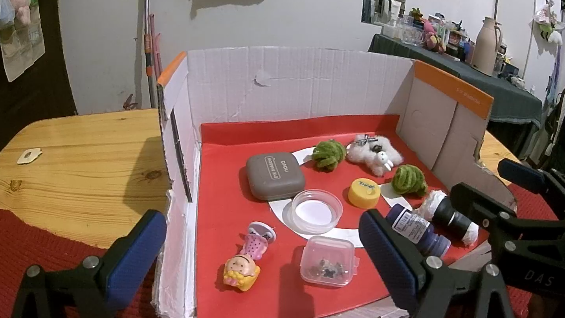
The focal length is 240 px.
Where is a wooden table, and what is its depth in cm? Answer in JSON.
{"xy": [77, 161], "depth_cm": 24.5}
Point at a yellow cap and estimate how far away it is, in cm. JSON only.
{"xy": [365, 192], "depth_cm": 19.7}
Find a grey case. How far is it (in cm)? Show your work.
Location: (275, 177)
Opposite edges: (248, 181), (301, 171)
Size in pixels = √((301 - 248)² + (181 - 171)²) = 54 px
Physical size ≈ 4.8 cm
Distance from the camera = focal length × physical size / size in pixels = 240 × 4.8 / 54 = 21.3 cm
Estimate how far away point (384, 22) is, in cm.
114.8
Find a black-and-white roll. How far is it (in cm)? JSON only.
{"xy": [452, 218], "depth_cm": 14.7}
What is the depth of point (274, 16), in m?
1.103
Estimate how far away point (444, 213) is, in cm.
15.4
